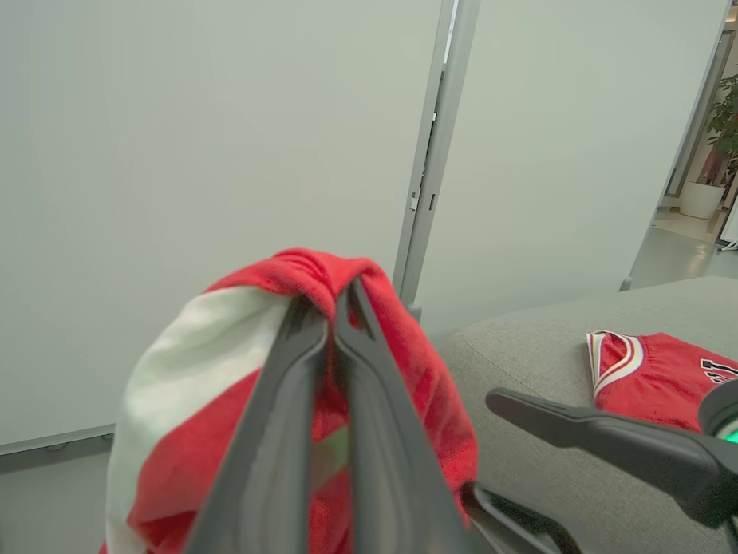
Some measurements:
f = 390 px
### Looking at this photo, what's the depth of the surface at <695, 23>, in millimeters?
1097 mm

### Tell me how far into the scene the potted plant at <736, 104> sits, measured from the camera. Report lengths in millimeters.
3582 mm

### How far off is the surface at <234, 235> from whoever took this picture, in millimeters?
627 mm

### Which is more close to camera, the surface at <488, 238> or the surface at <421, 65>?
the surface at <421, 65>

